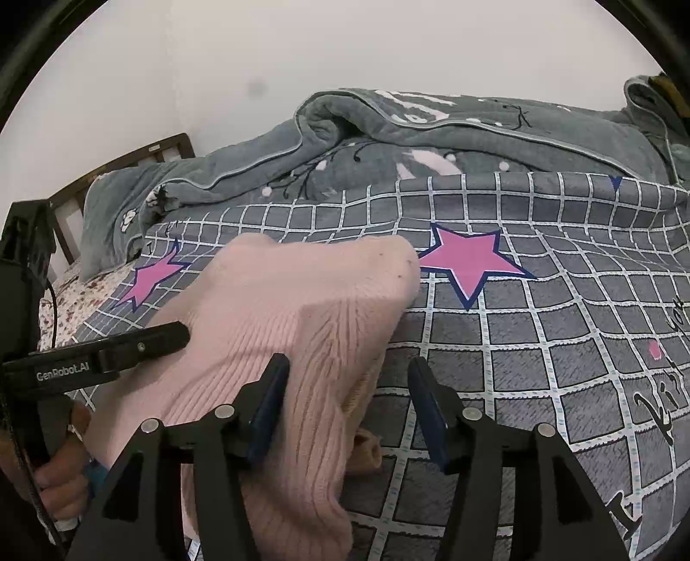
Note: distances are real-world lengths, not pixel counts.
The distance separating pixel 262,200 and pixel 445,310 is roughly 35.7cm.
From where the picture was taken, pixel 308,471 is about 7.4cm away.
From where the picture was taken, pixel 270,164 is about 41.0cm away.
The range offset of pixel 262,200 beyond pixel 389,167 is 8.1cm.
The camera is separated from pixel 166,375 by 12.0cm.
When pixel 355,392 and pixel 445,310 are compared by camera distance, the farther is pixel 445,310.
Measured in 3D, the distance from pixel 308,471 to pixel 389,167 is 35.7cm.
